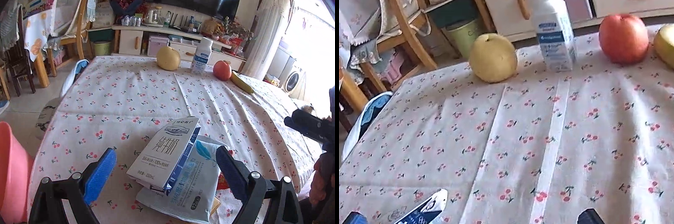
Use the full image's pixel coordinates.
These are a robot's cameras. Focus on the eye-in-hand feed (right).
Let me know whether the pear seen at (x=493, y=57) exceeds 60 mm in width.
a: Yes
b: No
a

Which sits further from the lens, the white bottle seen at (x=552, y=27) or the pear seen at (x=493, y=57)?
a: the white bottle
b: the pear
b

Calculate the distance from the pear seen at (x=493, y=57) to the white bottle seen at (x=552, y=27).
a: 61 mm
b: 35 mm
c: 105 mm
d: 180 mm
c

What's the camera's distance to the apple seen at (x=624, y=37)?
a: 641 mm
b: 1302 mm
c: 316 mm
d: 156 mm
c

